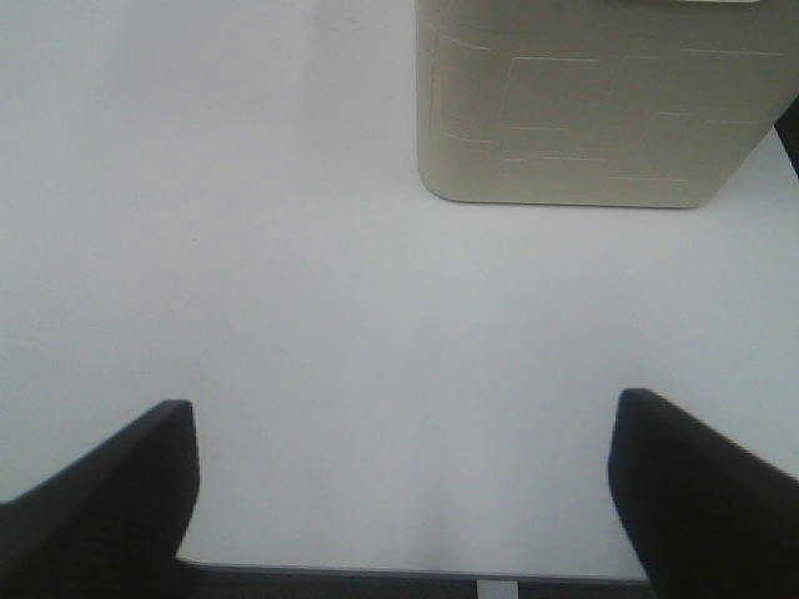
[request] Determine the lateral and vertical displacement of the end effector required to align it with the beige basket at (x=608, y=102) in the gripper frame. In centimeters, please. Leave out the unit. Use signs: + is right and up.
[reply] [11.8, 3.9]
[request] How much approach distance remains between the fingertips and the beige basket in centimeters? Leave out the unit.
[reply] 24.9
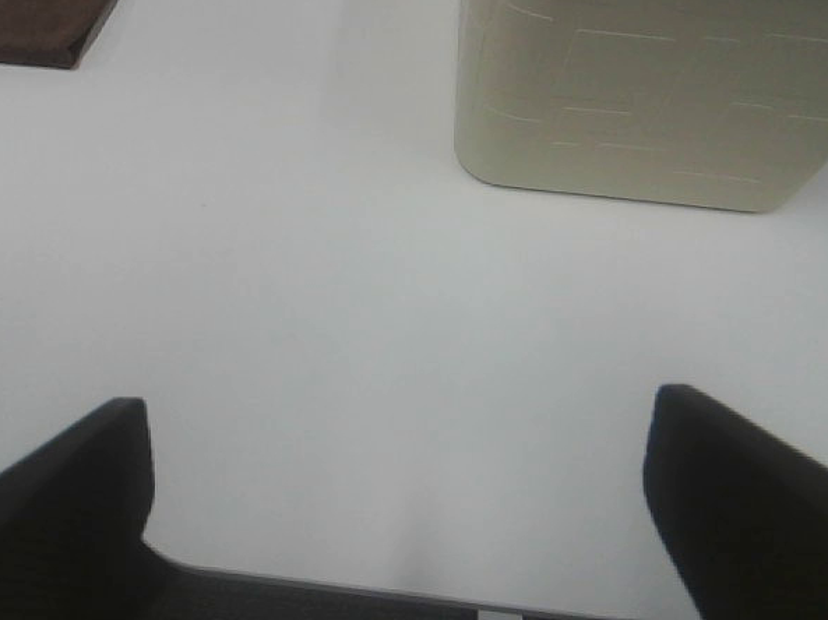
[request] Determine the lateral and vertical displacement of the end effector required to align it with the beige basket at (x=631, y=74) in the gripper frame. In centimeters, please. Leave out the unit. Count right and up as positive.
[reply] [11.9, 3.6]
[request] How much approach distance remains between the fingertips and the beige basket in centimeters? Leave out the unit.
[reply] 24.2
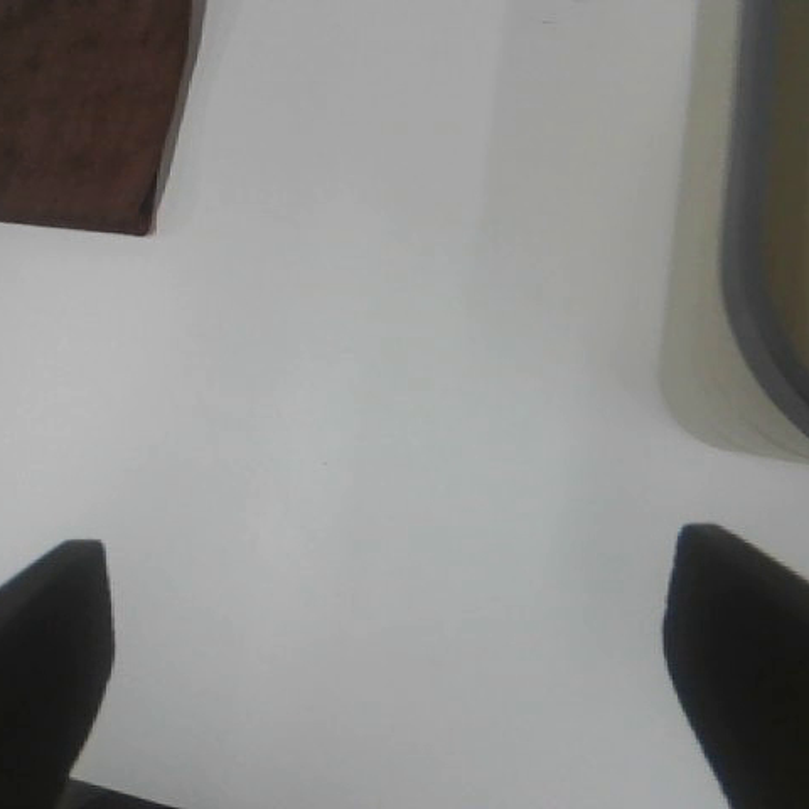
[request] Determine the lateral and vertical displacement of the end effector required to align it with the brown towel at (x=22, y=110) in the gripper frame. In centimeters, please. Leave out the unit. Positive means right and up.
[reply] [-18.4, 4.3]
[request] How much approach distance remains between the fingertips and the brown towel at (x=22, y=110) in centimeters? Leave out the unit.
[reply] 37.8
